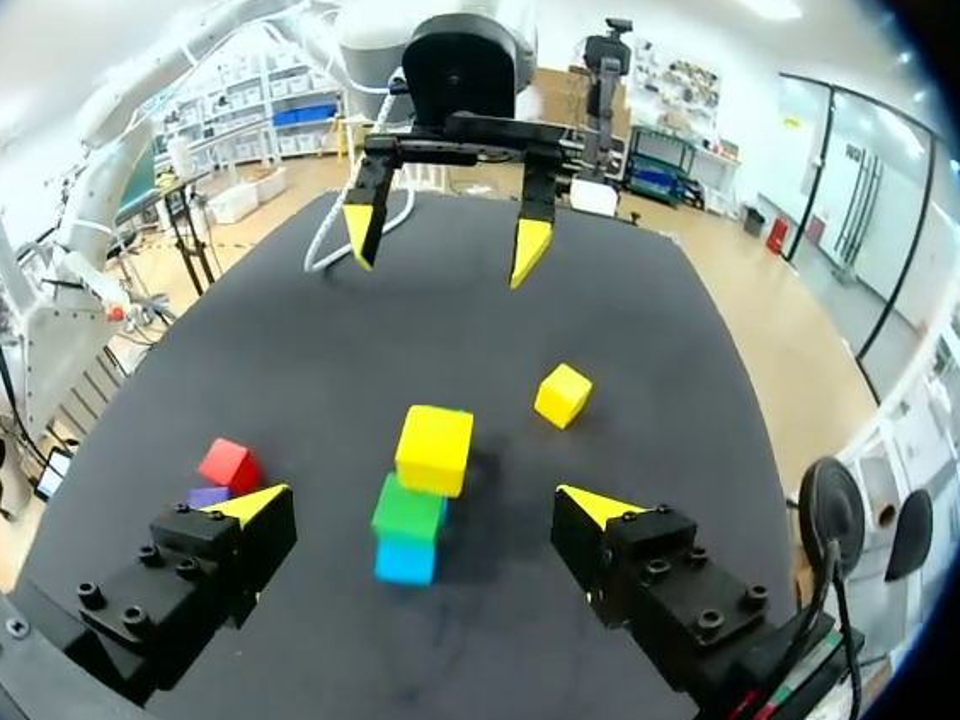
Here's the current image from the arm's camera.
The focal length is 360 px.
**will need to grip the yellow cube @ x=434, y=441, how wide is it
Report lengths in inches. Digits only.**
1.2

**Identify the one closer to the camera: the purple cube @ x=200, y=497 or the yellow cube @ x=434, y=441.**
yellow cube

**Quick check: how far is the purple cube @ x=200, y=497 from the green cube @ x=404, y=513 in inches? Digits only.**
5.6

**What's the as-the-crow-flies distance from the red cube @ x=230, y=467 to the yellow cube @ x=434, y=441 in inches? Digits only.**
5.8

